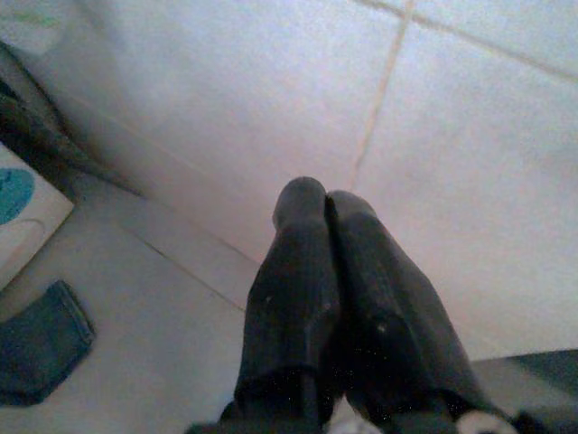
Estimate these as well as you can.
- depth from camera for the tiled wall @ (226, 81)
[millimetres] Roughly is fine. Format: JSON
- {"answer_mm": 287}
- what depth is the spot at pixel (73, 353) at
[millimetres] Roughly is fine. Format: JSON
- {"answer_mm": 641}
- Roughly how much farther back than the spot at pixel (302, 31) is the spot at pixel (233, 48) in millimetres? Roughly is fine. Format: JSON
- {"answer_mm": 43}
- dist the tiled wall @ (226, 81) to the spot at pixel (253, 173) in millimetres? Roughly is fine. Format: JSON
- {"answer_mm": 118}
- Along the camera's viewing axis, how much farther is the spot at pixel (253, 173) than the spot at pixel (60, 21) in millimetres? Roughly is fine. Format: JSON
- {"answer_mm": 114}
